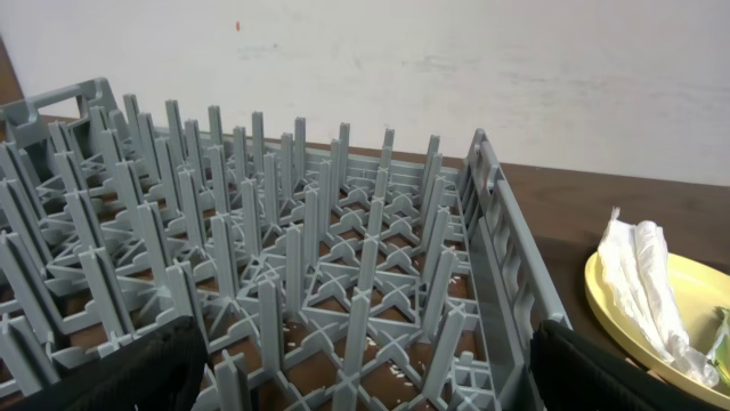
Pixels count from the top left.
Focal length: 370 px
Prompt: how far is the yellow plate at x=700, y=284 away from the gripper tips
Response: Approximately 44.5 centimetres.

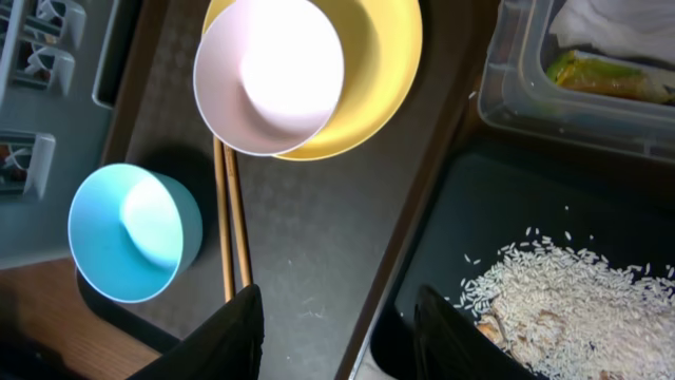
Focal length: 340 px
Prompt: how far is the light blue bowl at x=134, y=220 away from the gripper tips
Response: Approximately 31.2 centimetres.

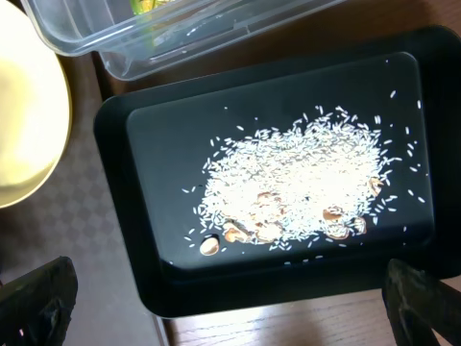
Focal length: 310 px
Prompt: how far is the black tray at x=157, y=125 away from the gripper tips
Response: Approximately 19.9 centimetres.

